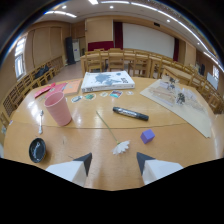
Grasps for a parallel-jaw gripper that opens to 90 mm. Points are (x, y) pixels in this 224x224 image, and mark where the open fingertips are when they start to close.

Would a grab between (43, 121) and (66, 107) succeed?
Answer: No

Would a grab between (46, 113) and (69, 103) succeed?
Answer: Yes

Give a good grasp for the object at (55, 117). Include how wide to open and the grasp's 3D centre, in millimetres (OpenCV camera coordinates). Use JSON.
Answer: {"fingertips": [[46, 111], [67, 99]], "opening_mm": 90, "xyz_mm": [-187, -25, 253]}

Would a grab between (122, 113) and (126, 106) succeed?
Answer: No

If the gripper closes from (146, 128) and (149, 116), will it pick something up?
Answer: No

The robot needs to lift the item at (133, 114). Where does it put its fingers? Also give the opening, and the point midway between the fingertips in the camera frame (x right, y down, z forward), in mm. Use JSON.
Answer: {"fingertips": [[126, 120], [131, 109]], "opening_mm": 59, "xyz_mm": [62, 8, 315]}

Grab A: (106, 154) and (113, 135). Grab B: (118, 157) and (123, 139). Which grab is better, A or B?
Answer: B

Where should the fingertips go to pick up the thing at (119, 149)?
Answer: [[111, 146], [131, 150]]

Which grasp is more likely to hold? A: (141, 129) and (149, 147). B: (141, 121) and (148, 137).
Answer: A

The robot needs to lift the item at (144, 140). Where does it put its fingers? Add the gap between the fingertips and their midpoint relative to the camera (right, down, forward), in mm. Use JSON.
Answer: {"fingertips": [[143, 149], [148, 128]], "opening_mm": 79, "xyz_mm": [103, 76, 242]}

